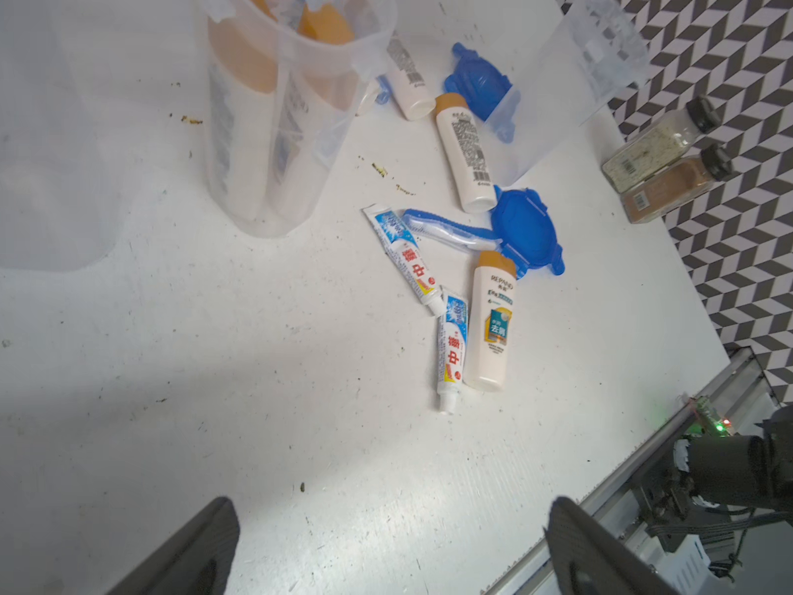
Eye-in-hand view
From the fingertips, how far forward (along the gripper axis) is the toothpaste tube @ [401, 249], in inches?
Answer: 8.4 in
State the gripper-frame displacement from the fingertips to the white bottle @ [454, 116]. Give it in inches.
Answer: right by 3.2 in, up by 4.2 in and forward by 13.2 in
To line the hand up with the toothpaste tube @ [401, 249], how far left or right, and how far up or down, in inches?
Answer: right by 0.9 in and up by 0.4 in
